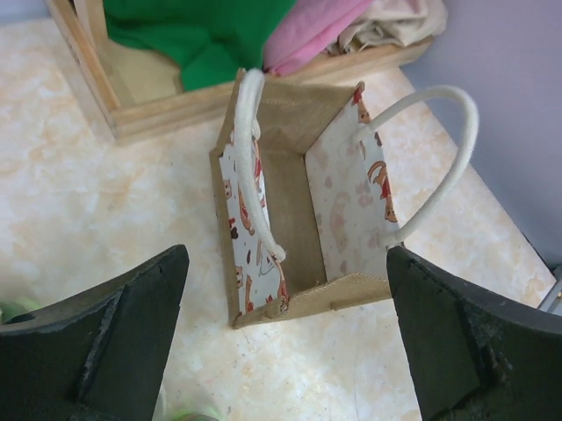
Q: how much left or right till im lined up with the bag near (x=294, y=189)
Use mm.
A: right: 9 mm
Q: Is the bag near (x=294, y=189) beyond where the jaws end up after a 500 mm advance along their pointing direction? True or false?
A: false
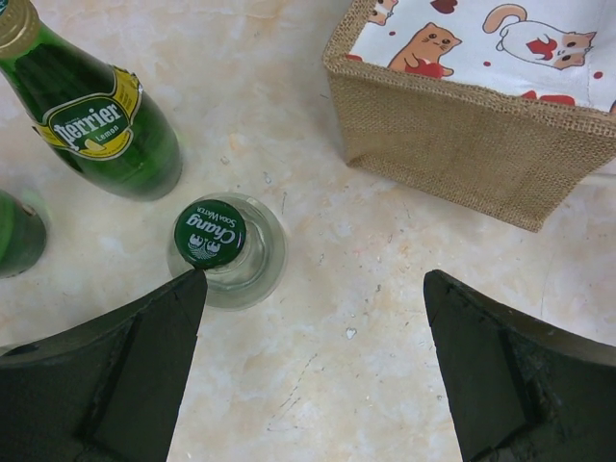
Q: how much left or right till im lined up with the Perrier bottle near (x=95, y=119)
Use mm.
A: left: 110 mm
Q: Is the Perrier bottle near (x=95, y=119) beyond where the jaws end up after a 100 mm advance along their pointing direction? True or false?
A: false
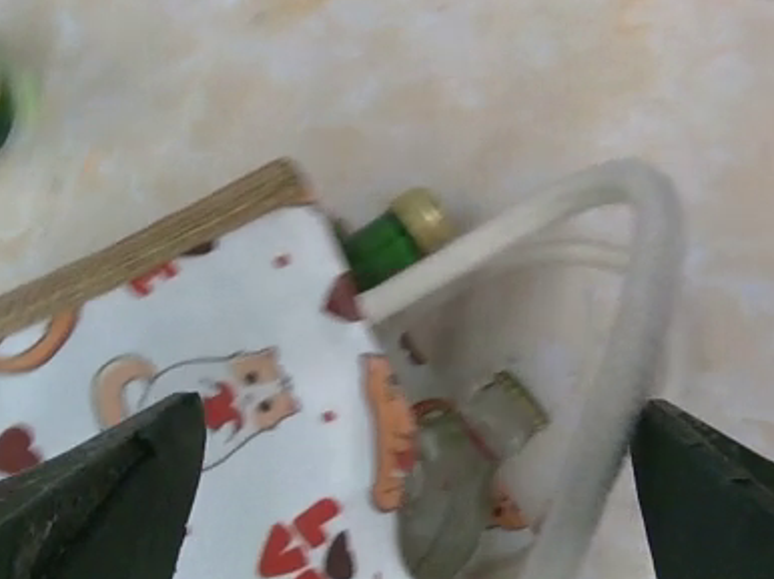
Q: Is the gold cap near (x=422, y=215) beyond where the jaws end up after a 280 mm advance along their pointing direction? True or false?
A: false
